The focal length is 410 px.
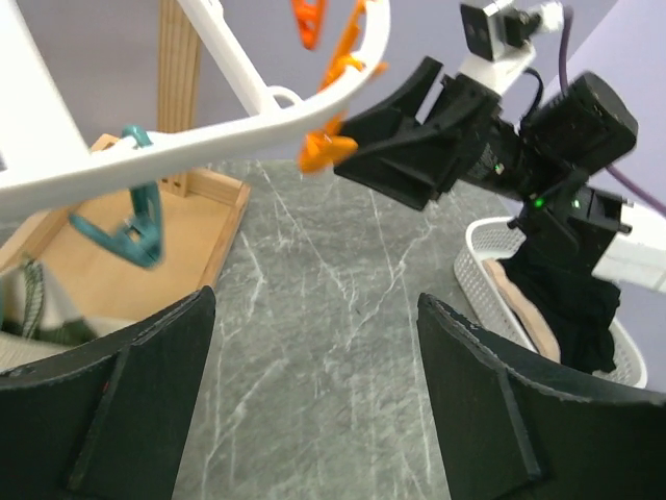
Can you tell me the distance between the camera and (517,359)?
86mm

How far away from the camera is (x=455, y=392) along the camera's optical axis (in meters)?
0.10

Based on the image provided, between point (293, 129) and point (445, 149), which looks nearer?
point (293, 129)

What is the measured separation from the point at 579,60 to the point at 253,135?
0.96 metres

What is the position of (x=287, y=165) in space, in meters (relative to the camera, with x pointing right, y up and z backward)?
(-0.086, 0.171, -0.796)

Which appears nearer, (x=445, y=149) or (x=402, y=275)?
(x=445, y=149)

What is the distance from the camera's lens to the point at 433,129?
0.975ft

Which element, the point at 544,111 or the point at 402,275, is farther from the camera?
the point at 402,275

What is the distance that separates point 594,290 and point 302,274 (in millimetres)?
510

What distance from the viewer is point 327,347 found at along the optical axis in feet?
1.94

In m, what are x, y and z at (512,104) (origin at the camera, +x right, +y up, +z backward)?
(0.412, 0.336, -0.920)

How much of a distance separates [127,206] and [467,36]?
51.6cm

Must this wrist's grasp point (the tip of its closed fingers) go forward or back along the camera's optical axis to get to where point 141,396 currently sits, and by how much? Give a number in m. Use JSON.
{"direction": "back", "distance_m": 0.057}

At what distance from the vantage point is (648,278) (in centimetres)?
35.1

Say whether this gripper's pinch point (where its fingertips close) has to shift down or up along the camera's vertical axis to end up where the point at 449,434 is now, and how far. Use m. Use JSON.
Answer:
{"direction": "down", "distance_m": 0.032}

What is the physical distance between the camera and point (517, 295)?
29.22 inches

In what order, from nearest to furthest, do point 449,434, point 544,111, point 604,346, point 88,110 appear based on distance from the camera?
point 449,434
point 544,111
point 88,110
point 604,346

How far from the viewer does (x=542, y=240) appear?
14.32 inches

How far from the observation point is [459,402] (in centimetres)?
10.0

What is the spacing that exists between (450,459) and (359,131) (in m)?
0.29

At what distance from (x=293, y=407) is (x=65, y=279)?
33.5 cm

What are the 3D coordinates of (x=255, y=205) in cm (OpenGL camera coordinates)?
(-13.2, 8.1, -70.6)

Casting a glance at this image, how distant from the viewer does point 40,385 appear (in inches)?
2.46

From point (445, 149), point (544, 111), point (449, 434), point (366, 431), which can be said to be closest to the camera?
point (449, 434)

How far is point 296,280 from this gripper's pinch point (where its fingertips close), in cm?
49.6

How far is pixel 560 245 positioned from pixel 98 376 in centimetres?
37.3

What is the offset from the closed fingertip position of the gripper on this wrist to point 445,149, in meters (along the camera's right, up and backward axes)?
(0.092, 0.096, -0.158)
